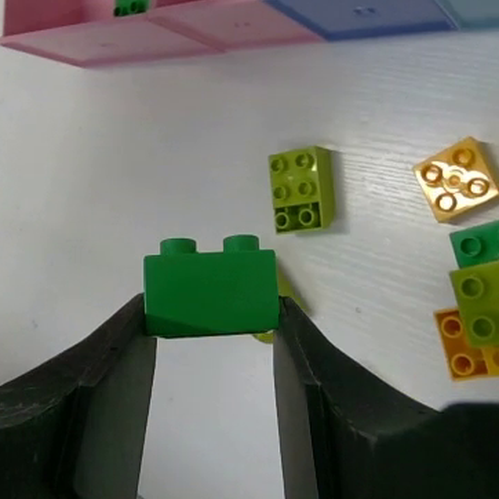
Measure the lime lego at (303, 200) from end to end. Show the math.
Physical size ~ 4.7 cm
Endpoints: (299, 149), (307, 231)
Apparent size = sqrt((307 - 299)**2 + (231 - 149)**2) = 82 px
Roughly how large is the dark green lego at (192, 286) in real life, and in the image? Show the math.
Physical size ~ 3.3 cm
Endpoints: (144, 289), (278, 283)
Apparent size = sqrt((278 - 144)**2 + (289 - 283)**2) = 134 px
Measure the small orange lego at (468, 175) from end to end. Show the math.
Physical size ~ 3.3 cm
Endpoints: (426, 196), (491, 164)
Apparent size = sqrt((491 - 426)**2 + (196 - 164)**2) = 72 px
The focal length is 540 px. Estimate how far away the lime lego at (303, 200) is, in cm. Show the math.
Distance from the camera = focal length * physical size / apparent size = 540 * 4.7 / 82 = 31.0 cm
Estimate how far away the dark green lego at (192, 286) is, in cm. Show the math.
Distance from the camera = focal length * physical size / apparent size = 540 * 3.3 / 134 = 13.3 cm
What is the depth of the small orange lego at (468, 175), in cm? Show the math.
Distance from the camera = focal length * physical size / apparent size = 540 * 3.3 / 72 = 24.8 cm
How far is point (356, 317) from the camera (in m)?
0.31
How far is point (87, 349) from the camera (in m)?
0.10
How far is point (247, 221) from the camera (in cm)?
35.1
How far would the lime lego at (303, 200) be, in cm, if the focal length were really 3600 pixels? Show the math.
Distance from the camera = focal length * physical size / apparent size = 3600 * 4.7 / 82 = 206.3 cm
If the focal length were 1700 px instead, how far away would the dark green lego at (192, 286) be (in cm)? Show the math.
Distance from the camera = focal length * physical size / apparent size = 1700 * 3.3 / 134 = 41.9 cm
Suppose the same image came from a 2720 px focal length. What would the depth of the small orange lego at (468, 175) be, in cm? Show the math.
Distance from the camera = focal length * physical size / apparent size = 2720 * 3.3 / 72 = 124.7 cm
